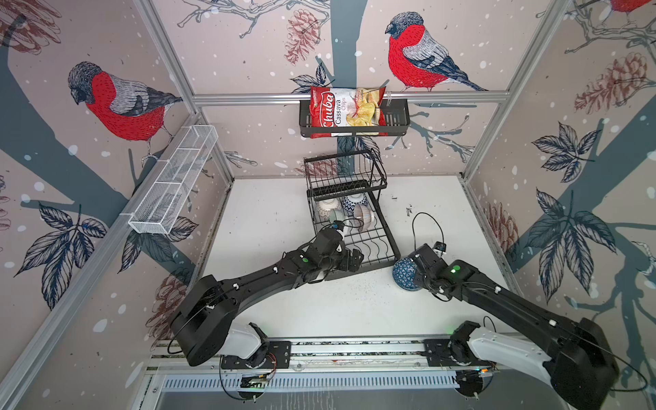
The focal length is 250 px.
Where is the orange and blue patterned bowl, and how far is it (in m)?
(350, 202), 1.046 m
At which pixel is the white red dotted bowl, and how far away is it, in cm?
(331, 209), 103.2 cm
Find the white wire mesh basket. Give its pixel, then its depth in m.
(156, 210), 0.713 m
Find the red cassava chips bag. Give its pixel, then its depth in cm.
(329, 107), 89.0 cm
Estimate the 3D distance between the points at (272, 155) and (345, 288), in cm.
69.4
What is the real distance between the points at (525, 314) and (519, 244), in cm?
56.3
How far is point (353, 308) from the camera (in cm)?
83.8
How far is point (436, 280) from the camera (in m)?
0.62
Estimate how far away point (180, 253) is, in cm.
89.4
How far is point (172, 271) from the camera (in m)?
0.85
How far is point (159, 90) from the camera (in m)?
0.80
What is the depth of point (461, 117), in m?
1.04
